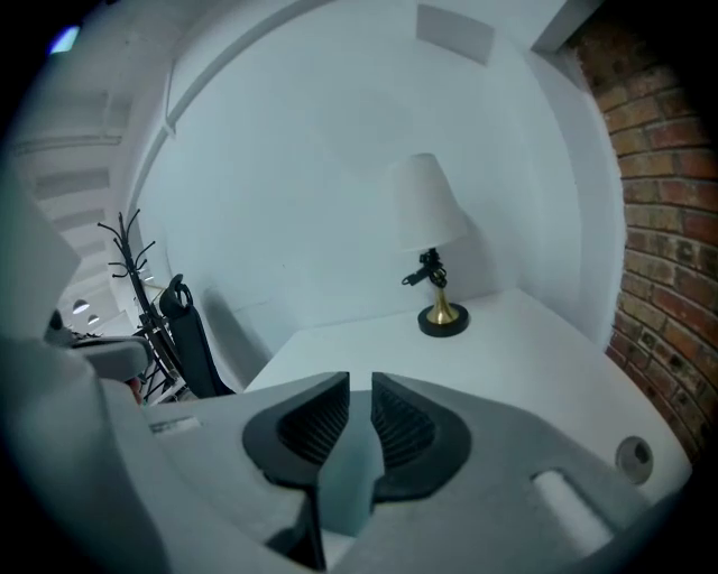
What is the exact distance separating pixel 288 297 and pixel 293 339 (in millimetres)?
159

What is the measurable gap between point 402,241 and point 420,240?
4.6 centimetres

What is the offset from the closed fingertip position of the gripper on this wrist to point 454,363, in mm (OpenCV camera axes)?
(191, 96, 182)

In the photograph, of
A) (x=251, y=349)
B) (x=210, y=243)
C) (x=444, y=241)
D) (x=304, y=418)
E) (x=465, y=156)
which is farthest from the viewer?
(x=251, y=349)

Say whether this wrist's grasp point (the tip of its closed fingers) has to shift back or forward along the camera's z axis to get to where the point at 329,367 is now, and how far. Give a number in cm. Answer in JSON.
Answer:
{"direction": "forward", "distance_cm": 28.9}

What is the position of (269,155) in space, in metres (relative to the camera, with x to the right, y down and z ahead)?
(-0.313, -0.459, 0.457)

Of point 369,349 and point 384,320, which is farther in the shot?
point 384,320

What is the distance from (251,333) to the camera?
0.76 metres

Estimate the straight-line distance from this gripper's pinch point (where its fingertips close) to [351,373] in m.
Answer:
0.29

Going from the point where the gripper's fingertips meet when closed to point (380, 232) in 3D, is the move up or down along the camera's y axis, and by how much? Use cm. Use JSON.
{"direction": "up", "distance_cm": 21.2}

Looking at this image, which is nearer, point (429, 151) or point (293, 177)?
point (429, 151)

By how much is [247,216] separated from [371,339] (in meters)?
0.63

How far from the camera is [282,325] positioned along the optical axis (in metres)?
0.68

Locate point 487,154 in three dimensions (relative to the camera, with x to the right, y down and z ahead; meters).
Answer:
(0.355, -0.373, 0.331)

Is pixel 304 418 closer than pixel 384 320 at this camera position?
Yes

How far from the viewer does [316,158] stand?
43.8 cm

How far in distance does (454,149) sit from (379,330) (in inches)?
22.15

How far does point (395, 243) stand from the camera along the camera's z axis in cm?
47.6

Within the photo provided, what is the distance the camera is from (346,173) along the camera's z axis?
439 millimetres

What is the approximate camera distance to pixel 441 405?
0.203 feet

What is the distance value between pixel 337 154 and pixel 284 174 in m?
0.19

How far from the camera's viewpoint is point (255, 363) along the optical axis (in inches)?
33.25

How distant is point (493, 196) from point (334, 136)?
492 mm

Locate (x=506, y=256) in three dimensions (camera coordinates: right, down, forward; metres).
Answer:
(0.439, -0.094, 0.411)

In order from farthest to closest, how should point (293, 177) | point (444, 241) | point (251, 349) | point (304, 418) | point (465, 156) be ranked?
point (251, 349) > point (293, 177) > point (465, 156) > point (444, 241) > point (304, 418)

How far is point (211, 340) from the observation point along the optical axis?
91.0 cm

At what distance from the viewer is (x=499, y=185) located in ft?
1.16
